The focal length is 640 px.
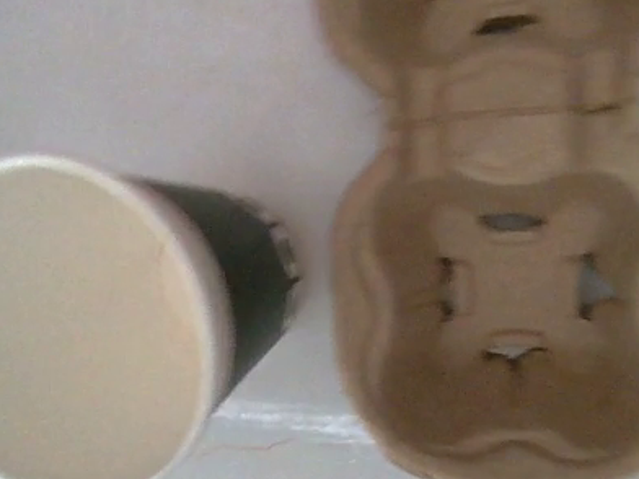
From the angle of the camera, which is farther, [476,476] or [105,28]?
[105,28]

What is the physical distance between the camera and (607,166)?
17.0 centimetres

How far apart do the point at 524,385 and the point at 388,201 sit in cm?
7.4

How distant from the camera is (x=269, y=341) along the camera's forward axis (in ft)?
0.73

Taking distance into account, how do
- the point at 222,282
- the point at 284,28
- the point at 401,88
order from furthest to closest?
1. the point at 284,28
2. the point at 401,88
3. the point at 222,282

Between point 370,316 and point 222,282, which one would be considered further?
point 370,316

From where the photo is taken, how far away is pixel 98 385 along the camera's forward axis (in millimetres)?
178

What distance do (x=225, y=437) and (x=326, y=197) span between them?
0.364ft

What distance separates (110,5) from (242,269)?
0.15 meters

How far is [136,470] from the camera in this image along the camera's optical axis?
158 mm

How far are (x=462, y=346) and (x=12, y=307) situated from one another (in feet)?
0.46

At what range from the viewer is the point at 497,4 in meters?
0.21

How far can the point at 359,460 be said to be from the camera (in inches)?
9.97

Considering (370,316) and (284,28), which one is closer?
(370,316)

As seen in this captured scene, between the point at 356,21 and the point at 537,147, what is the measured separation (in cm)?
6.1

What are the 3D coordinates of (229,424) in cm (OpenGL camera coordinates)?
(-3.8, -7.8, -26.9)

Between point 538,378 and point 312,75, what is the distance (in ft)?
0.45

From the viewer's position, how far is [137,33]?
0.871ft

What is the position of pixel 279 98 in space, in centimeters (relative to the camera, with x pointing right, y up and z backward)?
(-1.5, 5.3, -25.0)

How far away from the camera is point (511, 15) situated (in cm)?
20.8

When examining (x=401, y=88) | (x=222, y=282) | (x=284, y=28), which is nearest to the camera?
(x=222, y=282)

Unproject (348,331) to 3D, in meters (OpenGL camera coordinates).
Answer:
(0.009, -0.028, -0.190)

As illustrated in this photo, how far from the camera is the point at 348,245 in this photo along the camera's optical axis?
0.19 m
